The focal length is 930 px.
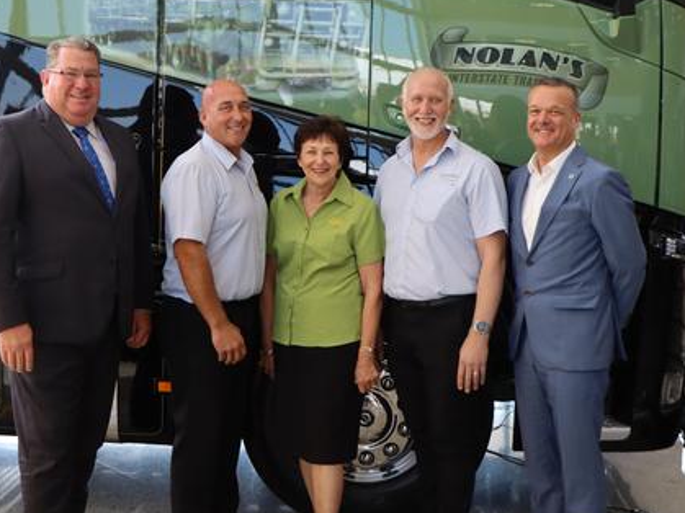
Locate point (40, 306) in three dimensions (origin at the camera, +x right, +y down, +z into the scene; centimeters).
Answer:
(-78, 13, 238)

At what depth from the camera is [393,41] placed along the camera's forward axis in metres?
2.76

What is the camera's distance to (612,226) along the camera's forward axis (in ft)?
7.83

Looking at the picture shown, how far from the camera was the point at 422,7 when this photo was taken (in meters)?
2.74

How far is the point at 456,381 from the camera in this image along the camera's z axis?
8.44 ft

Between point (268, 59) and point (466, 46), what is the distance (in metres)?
0.59

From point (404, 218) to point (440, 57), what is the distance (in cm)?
54

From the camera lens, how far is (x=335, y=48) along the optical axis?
277 centimetres

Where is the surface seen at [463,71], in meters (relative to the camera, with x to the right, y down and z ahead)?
(0.36, -0.55, 2.77)

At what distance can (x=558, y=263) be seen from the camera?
8.01 ft

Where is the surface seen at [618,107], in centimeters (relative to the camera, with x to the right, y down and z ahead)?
(83, -45, 281)

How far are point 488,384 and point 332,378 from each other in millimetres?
467

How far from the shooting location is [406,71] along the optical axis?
9.09ft

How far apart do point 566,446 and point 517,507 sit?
1063 mm

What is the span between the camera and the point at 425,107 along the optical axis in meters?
2.47

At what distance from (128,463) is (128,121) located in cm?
161

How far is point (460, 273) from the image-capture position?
2.54 meters

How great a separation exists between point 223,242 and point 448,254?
621mm
